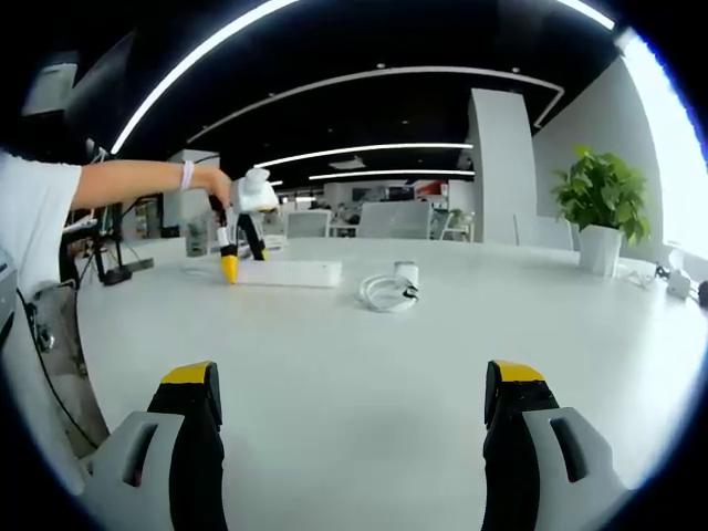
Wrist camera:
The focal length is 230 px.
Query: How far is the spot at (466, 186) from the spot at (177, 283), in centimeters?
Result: about 478.5 cm
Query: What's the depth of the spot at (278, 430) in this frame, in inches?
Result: about 4.1 in
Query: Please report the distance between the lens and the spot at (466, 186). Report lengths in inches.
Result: about 160.1 in
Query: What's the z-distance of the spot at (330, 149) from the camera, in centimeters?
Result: about 451.5 cm
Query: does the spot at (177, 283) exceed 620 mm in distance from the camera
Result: no
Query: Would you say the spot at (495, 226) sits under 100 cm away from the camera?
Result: no
